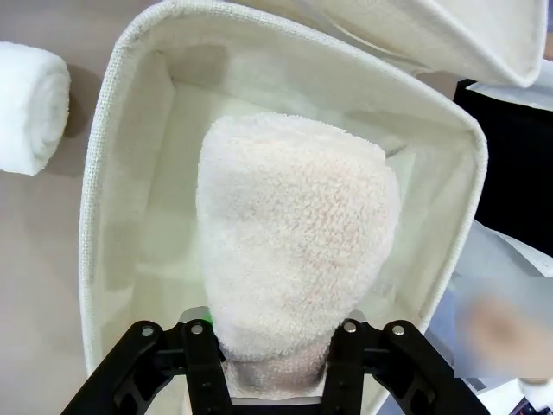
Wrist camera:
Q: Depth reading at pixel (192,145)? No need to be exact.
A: approximately 23 centimeters
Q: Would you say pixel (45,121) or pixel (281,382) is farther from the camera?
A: pixel (45,121)
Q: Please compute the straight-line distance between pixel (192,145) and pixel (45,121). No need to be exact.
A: approximately 11 centimeters
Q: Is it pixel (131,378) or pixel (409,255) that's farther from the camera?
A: pixel (409,255)
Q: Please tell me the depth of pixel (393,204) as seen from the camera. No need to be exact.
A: approximately 9 centimeters
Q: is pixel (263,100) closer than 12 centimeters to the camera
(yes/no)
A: no
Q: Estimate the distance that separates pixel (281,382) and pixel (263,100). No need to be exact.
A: approximately 19 centimeters
